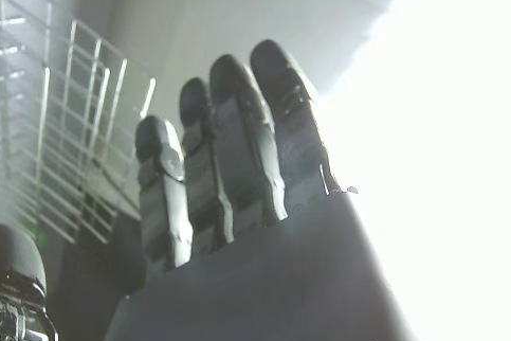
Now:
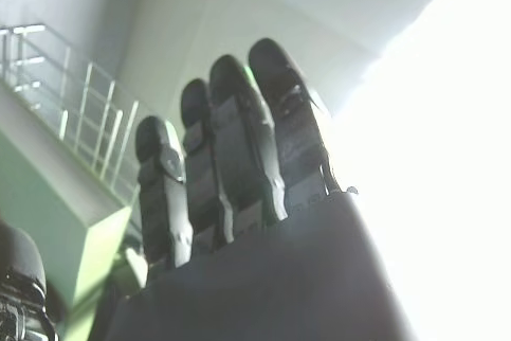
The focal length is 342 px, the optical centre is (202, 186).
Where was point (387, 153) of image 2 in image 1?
[390, 116]
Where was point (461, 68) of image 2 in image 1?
[470, 22]
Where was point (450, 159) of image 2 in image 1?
[455, 121]
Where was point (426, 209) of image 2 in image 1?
[429, 174]
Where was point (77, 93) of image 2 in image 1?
[62, 55]
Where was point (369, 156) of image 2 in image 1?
[371, 120]
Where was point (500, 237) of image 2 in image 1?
[504, 201]
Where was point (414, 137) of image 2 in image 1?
[418, 98]
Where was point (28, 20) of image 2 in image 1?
out of view
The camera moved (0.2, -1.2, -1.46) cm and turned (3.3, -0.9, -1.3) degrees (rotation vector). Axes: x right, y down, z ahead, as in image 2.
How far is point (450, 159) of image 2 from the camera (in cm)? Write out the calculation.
Same point in image 1: (455, 121)
Lens distortion: small
Without the rotation = (455, 121) rotated by (-3.3, 0.9, 1.3) degrees = (462, 146)
Parallax in y = 146 - 159 = -13 px
Pixels from centre = 146 - 186 = -40 px
Depth = (focal length * move down - pixels from centre * move ahead) / parallax = (342 * (-1.2) - (-40) * (-1.46)) / (-13) = (-410.4 - 58.4) / (-13) = -468.8 / (-13) = 36.1 cm
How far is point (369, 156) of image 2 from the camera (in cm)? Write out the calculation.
Same point in image 1: (371, 120)
Lens distortion: small
Without the rotation = (371, 120) rotated by (-3.3, 0.9, 1.3) degrees = (377, 144)
Parallax in y = 144 - 156 = -12 px
Pixels from centre = 144 - 186 = -42 px
Depth = (focal length * move down - pixels from centre * move ahead) / parallax = (342 * (-1.2) - (-42) * (-1.46)) / (-12) = (-410.4 - 61.32) / (-12) = -471.72 / (-12) = 39.3 cm
